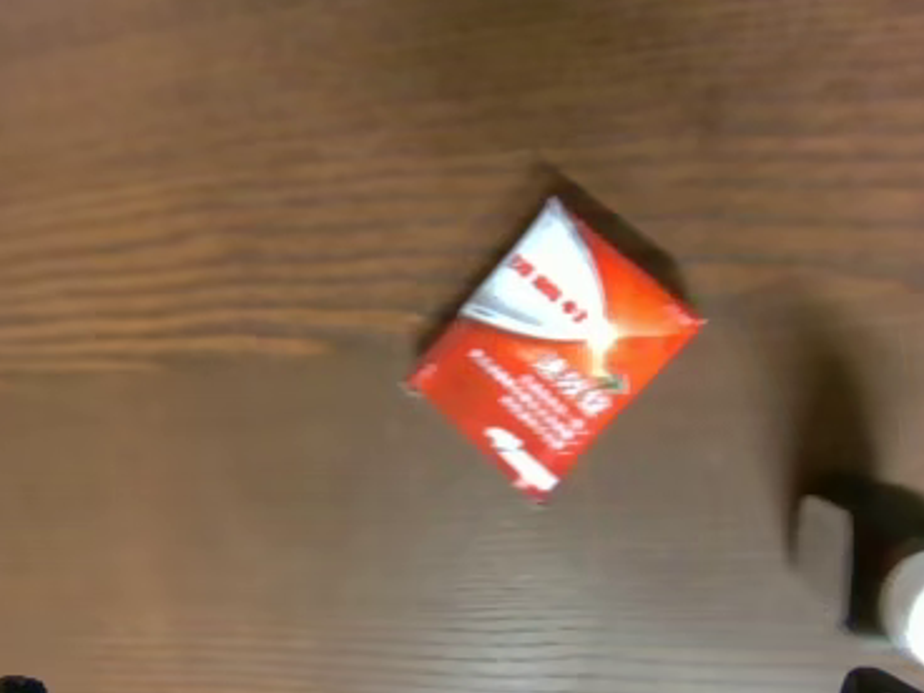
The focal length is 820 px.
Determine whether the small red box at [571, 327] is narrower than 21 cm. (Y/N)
Y
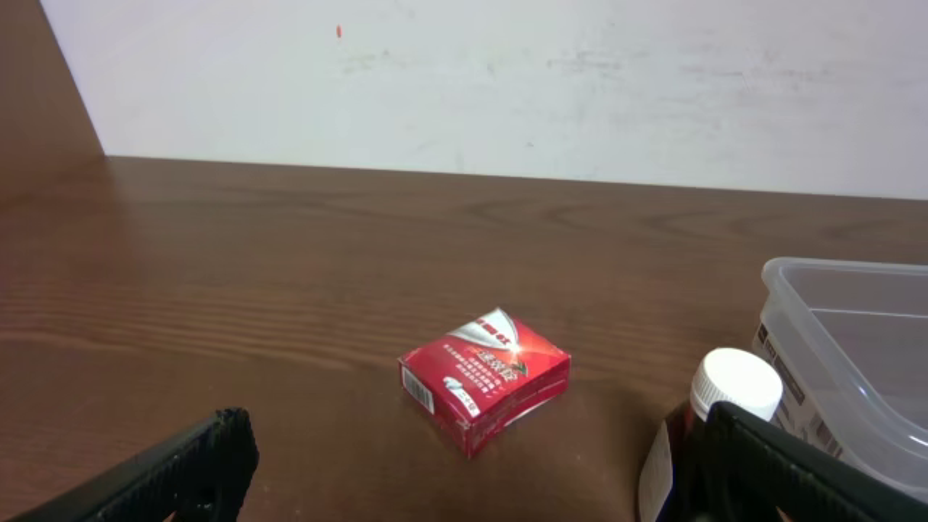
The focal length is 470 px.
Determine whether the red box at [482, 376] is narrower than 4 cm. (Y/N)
N
